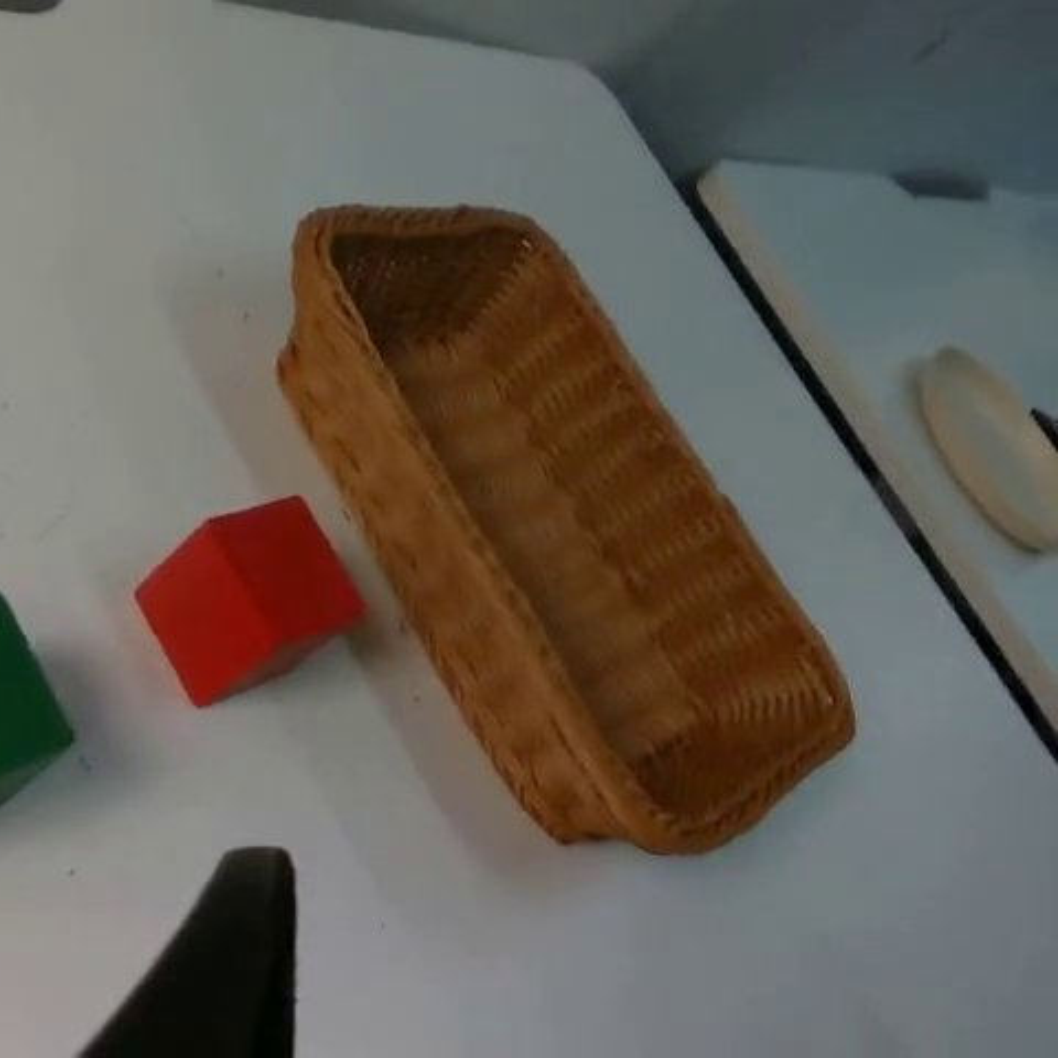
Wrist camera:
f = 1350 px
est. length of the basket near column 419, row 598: 11.8 inches
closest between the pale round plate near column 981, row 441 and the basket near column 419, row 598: the basket
